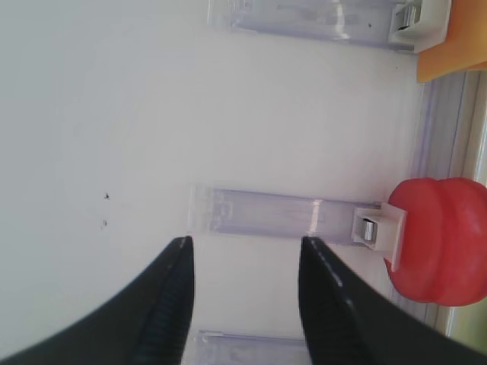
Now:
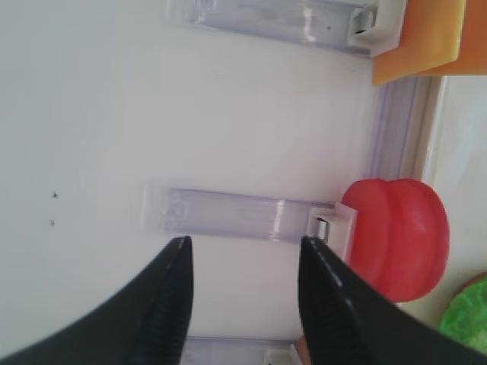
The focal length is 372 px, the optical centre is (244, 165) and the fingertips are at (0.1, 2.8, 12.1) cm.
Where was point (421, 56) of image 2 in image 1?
[469, 50]
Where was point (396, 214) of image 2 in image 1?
[449, 215]
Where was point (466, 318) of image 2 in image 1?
out of view
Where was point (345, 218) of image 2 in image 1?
[393, 219]
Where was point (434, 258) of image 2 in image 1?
out of view
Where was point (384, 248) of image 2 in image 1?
[437, 249]
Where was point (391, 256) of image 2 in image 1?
[445, 258]
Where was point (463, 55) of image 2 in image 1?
out of view
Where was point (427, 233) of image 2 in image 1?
[482, 234]
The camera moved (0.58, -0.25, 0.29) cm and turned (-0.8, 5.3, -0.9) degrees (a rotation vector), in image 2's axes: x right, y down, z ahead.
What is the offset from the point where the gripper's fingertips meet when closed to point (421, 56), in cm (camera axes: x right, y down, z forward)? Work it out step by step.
Same point in image 1: (469, 50)
Lens distortion: small
Corrected for the turn = (469, 50) rotated by (0.8, -5.3, 0.9) degrees = (427, 53)
Parallax in x = 427 − 421 = 6 px, too small to triangulate
Estimated depth ≈ 21.9 cm
Right of the camera = (x − centre x) × depth ÷ focal length = (421 − 244) × 21.9 ÷ 372 = 10.4 cm
Down from the camera = (y − centre y) × depth ÷ focal length = (56 − 165) × 21.9 ÷ 372 = -6.4 cm
From the fingertips = (right, down, depth) − fingertips = (10.4, -6.4, 21.9) − (0.1, 2.8, 12.1) = (10.3, -9.2, 9.8) cm
Is that point where the fingertips would close? no
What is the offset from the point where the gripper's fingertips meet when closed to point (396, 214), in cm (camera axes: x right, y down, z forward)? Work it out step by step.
Same point in image 1: (449, 215)
Lens distortion: small
Corrected for the turn = (449, 215) rotated by (0.8, -5.3, 0.9) degrees = (405, 210)
Parallax in x = 405 − 396 = 9 px, too small to triangulate
Estimated depth ≈ 21.8 cm
Right of the camera = (x − centre x) × depth ÷ focal length = (396 − 244) × 21.8 ÷ 372 = 8.9 cm
Down from the camera = (y − centre y) × depth ÷ focal length = (214 − 165) × 21.8 ÷ 372 = 2.9 cm
From the fingertips = (right, down, depth) − fingertips = (8.9, 2.9, 21.8) − (0.1, 2.8, 12.1) = (8.8, 0.1, 9.7) cm
Is that point where the fingertips would close? no
